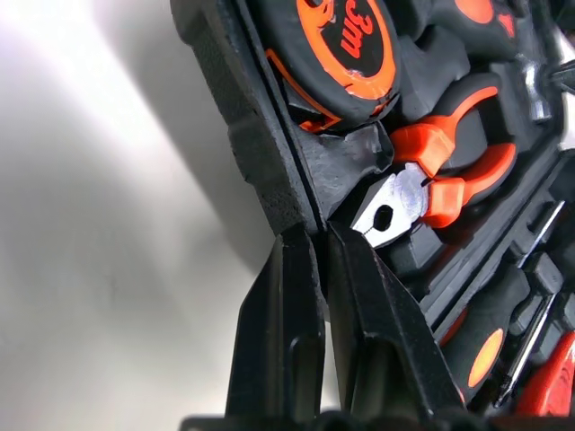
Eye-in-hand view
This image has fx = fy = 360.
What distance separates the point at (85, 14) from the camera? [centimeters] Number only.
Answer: 11.0
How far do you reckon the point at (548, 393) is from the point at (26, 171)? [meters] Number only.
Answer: 0.222
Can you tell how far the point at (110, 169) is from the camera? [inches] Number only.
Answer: 4.3
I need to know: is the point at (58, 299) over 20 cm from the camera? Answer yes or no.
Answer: no
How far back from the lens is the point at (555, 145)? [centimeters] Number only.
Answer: 18.5
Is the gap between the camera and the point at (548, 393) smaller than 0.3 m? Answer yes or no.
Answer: yes
